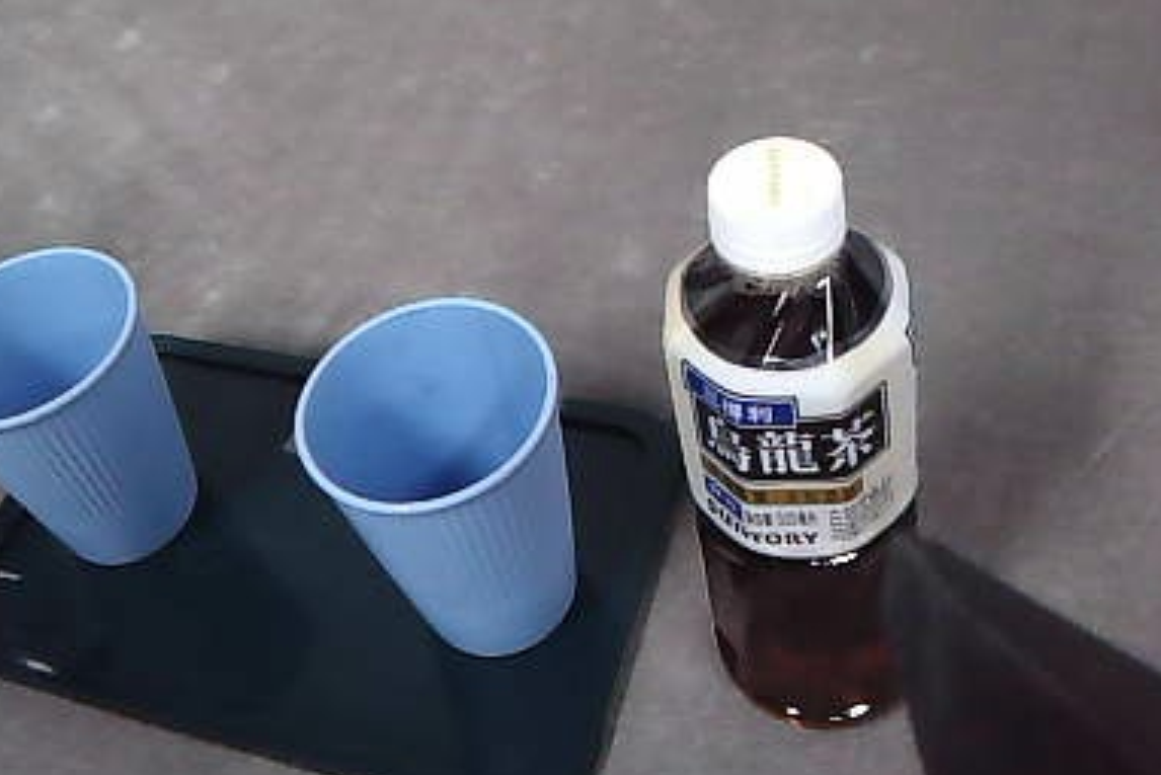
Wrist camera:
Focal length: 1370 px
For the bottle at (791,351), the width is 5.7 cm.
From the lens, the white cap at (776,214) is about 30.8 cm away.
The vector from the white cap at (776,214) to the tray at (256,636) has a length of 27.8 cm.
